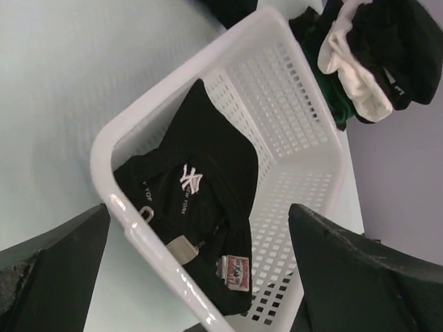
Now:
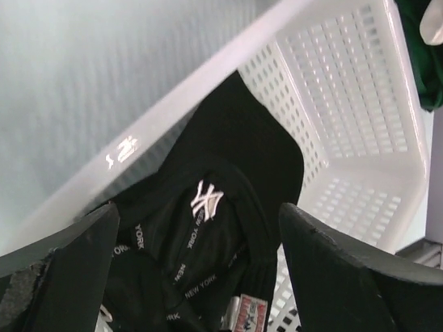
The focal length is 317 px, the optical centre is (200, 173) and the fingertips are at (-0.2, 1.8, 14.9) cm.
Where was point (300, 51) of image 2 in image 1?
[242, 77]
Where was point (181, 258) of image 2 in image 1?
[178, 220]
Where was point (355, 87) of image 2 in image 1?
[283, 99]
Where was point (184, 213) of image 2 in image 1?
[176, 187]
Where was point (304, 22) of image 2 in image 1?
[241, 56]
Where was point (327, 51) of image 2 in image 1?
[260, 75]
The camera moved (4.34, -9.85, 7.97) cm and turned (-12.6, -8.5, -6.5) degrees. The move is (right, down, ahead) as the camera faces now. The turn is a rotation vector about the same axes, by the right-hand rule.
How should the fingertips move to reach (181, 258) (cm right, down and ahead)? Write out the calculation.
In image 1: (178, 220)
Lens distortion: small
Corrected for the turn = (178, 220) rotated by (12.6, 8.5, 6.5) degrees = (224, 150)
Parallax in y = 150 - 258 = -108 px
Pixels from centre = 150 - 173 = -23 px
Depth = (focal length · move down - pixels from centre · move ahead) / parallax = (317 · (-9.85) - (-23) · 7.97) / (-108) = (-3122.45 - (-183.31)) / (-108) = -2939.14 / (-108) = 27.2 cm
Right of the camera = (x - centre x) · depth / focal length = (181 - 200) · 27.2 / 317 = -1.6 cm
Down from the camera = (y - centre y) · depth / focal length = (258 - 173) · 27.2 / 317 = 7.3 cm
From the fingertips = (right, down, depth) - fingertips = (-1.6, 7.3, 27.2) - (-0.2, 1.8, 14.9) = (-1.4, 5.5, 12.3) cm
Would closing now pinch that exact spot? no
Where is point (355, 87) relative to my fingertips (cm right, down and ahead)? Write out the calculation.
In image 1: (283, 99)
Lens distortion: small
Corrected for the turn = (283, 99) rotated by (12.6, 8.5, 6.5) degrees = (358, 28)
Parallax in y = 28 - 87 = -59 px
Pixels from centre = 28 - 173 = -145 px
Depth = (focal length · move down - pixels from centre · move ahead) / parallax = (317 · (-9.85) - (-145) · 7.97) / (-59) = (-3122.45 - (-1155.65)) / (-59) = -1966.8 / (-59) = 33.3 cm
Right of the camera = (x - centre x) · depth / focal length = (355 - 200) · 33.3 / 317 = 16.3 cm
Down from the camera = (y - centre y) · depth / focal length = (87 - 173) · 33.3 / 317 = -9.0 cm
From the fingertips = (right, down, depth) - fingertips = (16.3, -9.0, 33.3) - (-0.2, 1.8, 14.9) = (16.5, -10.8, 18.4) cm
Would closing now pinch that exact spot? no
